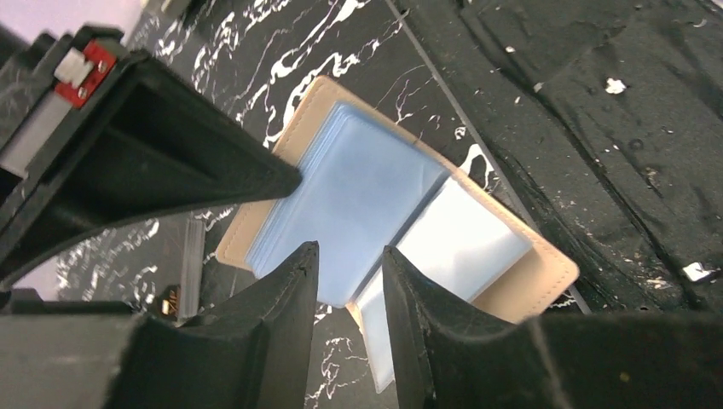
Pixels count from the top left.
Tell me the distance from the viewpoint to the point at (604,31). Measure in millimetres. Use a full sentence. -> The photo places the point at (604,31) at a depth of 157mm.
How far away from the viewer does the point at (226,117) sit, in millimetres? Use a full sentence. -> From the viewpoint of this photo, the point at (226,117) is 156mm away.
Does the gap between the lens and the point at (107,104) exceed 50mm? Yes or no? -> yes
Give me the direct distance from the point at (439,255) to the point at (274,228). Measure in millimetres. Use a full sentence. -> Measured in 3D, the distance from the point at (439,255) to the point at (274,228) is 81mm.
